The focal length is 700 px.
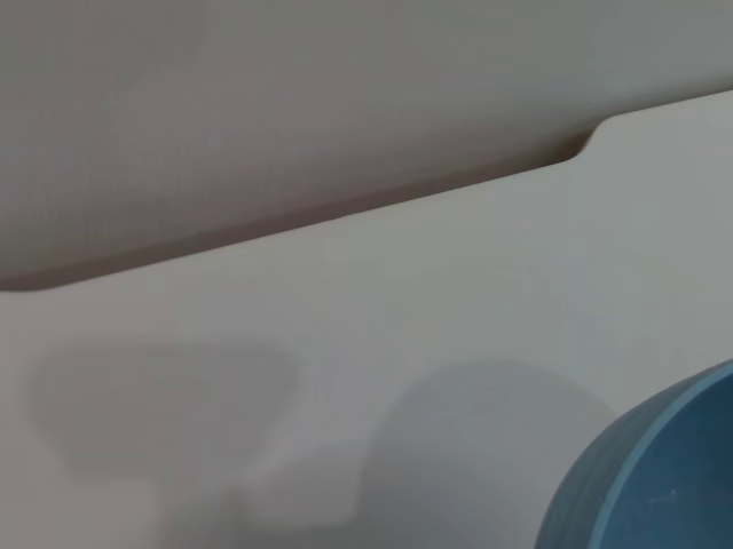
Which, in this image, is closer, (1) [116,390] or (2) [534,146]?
(1) [116,390]

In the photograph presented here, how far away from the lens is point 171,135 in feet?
1.038

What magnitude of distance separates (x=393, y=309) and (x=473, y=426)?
0.066 metres

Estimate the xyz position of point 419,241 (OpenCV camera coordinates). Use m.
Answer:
(0.032, -0.019, 0.363)

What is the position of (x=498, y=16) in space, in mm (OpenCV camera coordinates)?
(68, -127, 342)

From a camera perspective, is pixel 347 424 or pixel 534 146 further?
pixel 534 146

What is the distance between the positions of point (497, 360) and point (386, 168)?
5.42 inches

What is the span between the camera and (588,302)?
366 mm

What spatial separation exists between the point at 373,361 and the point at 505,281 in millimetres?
89

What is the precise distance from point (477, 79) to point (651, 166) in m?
0.137

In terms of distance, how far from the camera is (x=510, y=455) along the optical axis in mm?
308

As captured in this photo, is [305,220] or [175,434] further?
[305,220]

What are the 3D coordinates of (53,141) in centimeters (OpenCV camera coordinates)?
(-12.6, -5.7, 29.2)

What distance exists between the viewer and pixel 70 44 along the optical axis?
259 mm

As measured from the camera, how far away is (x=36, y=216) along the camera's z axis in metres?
0.321

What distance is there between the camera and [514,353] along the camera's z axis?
1.106 feet

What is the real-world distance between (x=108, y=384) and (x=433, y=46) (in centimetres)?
21.6

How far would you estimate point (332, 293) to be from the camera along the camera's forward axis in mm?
333

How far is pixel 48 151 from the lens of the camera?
0.295m

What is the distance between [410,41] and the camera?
33.1 centimetres

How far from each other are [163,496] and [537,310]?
199mm
